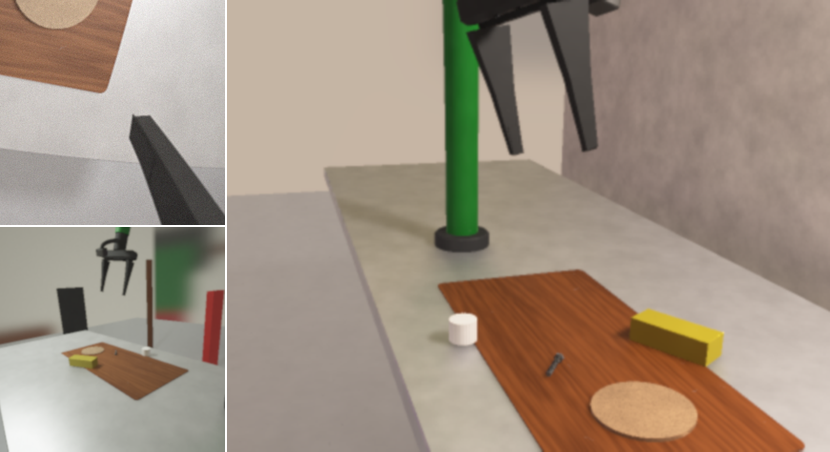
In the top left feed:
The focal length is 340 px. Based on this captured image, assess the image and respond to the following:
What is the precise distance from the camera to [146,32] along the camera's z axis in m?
0.410

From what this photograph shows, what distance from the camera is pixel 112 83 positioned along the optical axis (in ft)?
1.364

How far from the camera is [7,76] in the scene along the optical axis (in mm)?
357

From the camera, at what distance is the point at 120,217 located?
1.683 meters

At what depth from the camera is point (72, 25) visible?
0.360 meters
